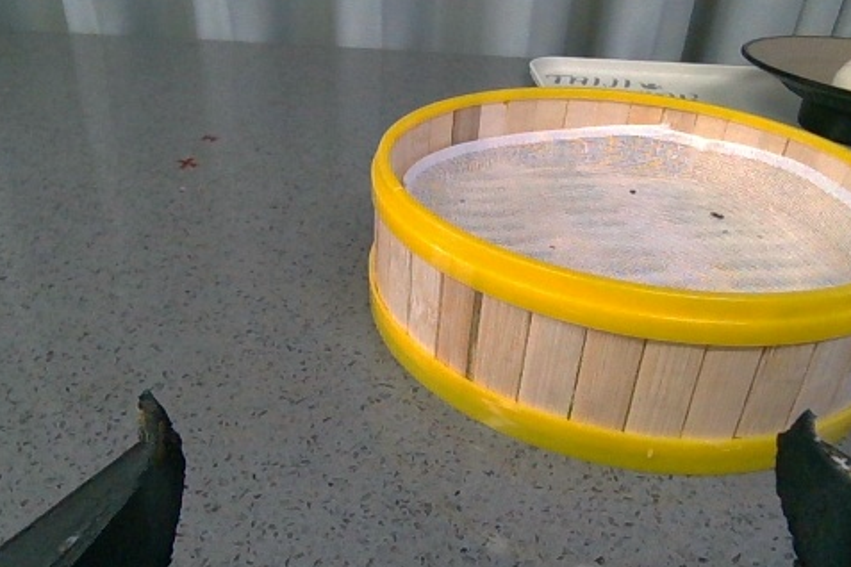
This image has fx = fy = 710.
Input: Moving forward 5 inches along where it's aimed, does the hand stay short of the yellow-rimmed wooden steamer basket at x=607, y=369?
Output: No.
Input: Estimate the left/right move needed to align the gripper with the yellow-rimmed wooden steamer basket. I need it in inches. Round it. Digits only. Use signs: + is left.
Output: -2
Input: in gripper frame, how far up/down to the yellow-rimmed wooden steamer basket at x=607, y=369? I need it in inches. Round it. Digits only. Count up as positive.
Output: -2
